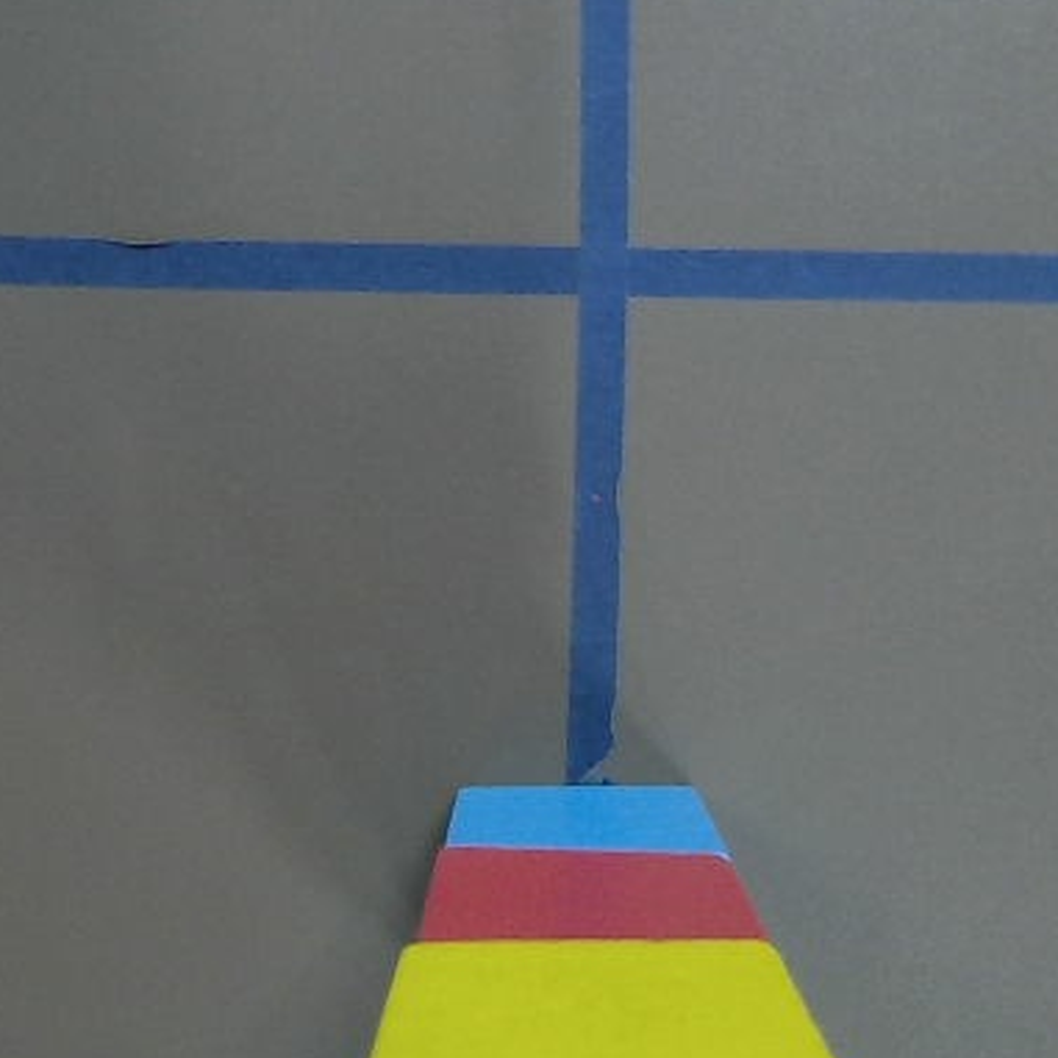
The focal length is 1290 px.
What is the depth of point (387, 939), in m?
0.28
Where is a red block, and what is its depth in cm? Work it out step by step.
Pixel: (487, 892)
Edge pixels: (429, 894), (745, 894)
Span in pixels = 745 - 429 = 316 px
True span: about 4.9 cm
Depth = focal length * true span / span in pixels = 1290 * 4.9 / 316 = 20.0 cm
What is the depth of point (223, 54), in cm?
26.6
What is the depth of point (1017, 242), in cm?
26.5
